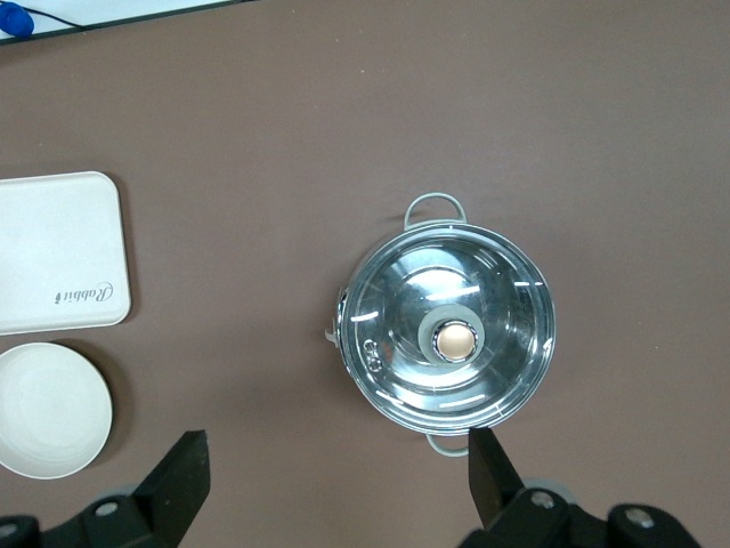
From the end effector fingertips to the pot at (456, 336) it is 29.9 cm.
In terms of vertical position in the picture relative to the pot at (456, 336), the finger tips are further down.
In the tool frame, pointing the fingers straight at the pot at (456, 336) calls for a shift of 10.3 cm right and 3.4 cm down.
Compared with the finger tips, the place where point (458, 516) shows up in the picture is lower.
